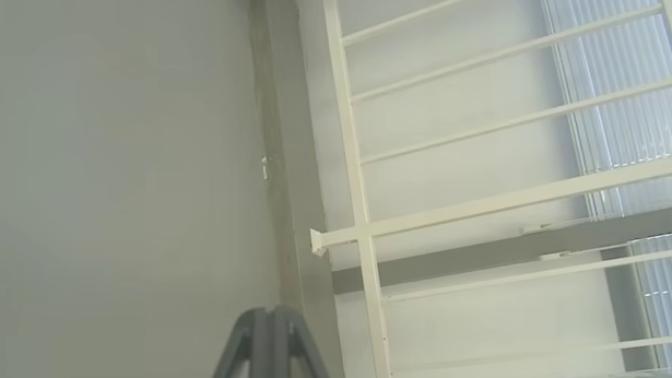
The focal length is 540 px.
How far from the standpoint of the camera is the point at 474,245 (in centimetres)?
127.2

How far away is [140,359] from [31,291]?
0.207m

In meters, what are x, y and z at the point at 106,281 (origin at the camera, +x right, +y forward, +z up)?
(-0.333, 0.737, -0.135)

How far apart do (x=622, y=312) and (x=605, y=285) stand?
6.5cm

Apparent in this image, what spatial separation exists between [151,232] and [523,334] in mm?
859

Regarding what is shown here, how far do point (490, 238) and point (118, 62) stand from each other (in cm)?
88.0

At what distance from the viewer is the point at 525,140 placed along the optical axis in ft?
4.190

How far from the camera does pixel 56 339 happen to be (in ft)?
2.080

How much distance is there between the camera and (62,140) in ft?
2.375

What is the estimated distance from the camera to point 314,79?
1.417 metres

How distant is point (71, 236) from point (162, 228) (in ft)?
0.656

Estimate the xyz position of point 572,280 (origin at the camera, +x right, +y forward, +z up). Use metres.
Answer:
(0.517, 1.217, -0.205)

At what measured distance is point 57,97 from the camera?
73.4cm

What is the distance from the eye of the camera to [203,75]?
1.150 meters

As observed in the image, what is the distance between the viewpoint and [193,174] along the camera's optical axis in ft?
3.338

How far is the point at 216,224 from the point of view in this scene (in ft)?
3.444

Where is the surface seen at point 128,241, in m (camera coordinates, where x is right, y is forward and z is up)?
(-0.325, 0.802, -0.084)
